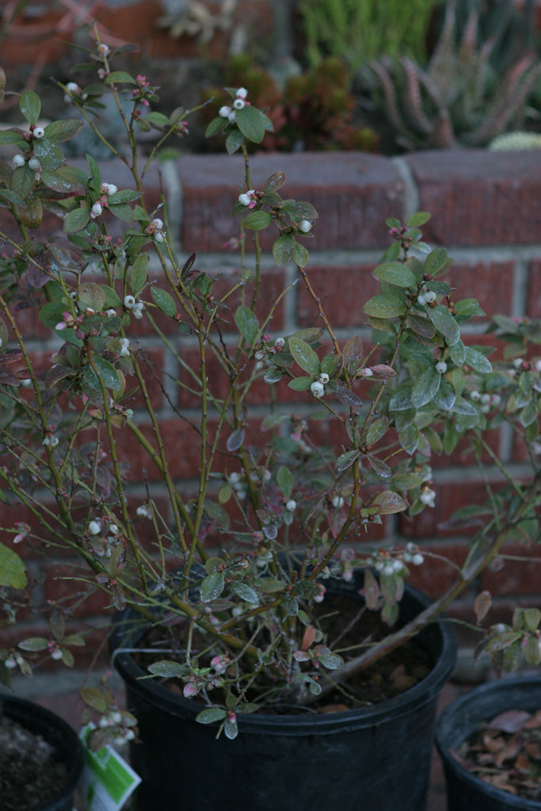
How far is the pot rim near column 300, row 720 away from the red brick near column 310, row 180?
distance from the pot rim near column 300, row 720 to the red brick near column 310, row 180 is roughly 48.6 cm
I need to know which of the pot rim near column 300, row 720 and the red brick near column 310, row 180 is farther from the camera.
Comparing how far the pot rim near column 300, row 720 and the red brick near column 310, row 180 are from the camera, the farther is the red brick.
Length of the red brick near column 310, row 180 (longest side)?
In real life, the red brick near column 310, row 180 is about 19.5 cm long.
